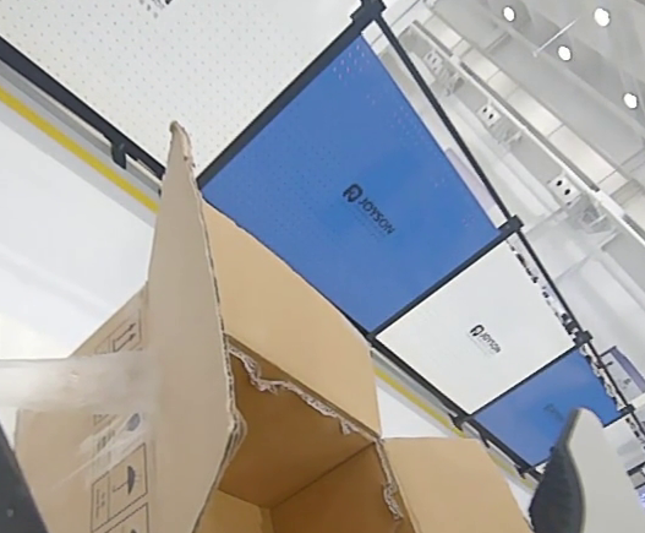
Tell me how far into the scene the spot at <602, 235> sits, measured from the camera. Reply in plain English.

Somewhere near 6.81 m.

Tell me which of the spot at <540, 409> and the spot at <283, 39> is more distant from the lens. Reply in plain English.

My answer is the spot at <540, 409>.

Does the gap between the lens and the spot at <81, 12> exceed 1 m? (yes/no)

yes

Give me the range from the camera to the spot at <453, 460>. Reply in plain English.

About 0.57 m from the camera.

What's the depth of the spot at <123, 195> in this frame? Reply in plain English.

I'd estimate 2.34 m.

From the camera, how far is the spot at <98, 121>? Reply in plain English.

Somewhere near 2.38 m.

